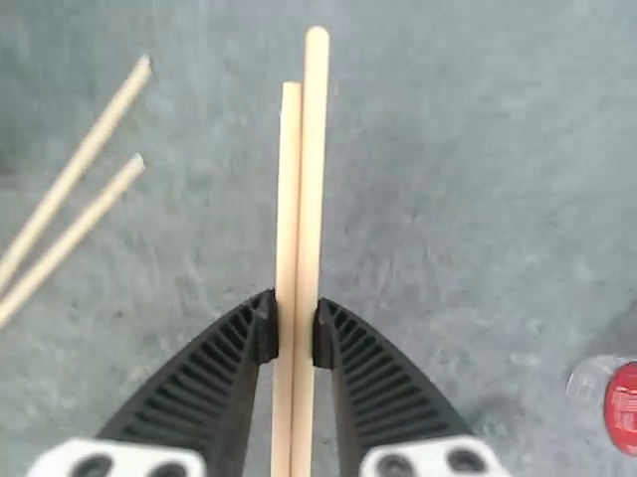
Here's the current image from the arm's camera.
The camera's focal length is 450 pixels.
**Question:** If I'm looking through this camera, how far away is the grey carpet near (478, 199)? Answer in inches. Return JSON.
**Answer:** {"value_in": 12.7}

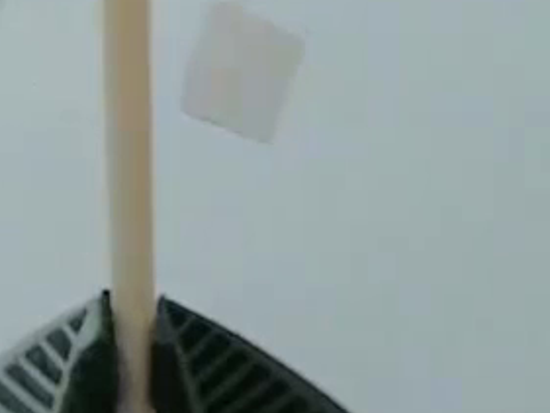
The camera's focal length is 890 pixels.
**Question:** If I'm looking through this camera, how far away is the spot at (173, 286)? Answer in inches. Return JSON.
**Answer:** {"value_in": 16.7}

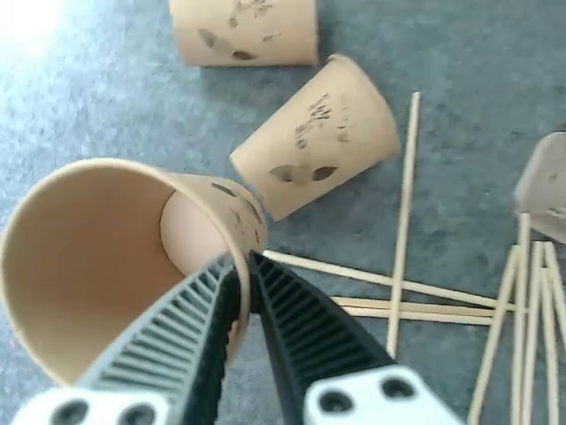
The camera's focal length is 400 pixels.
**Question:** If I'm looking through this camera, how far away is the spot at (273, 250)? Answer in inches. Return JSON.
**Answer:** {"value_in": 11.4}

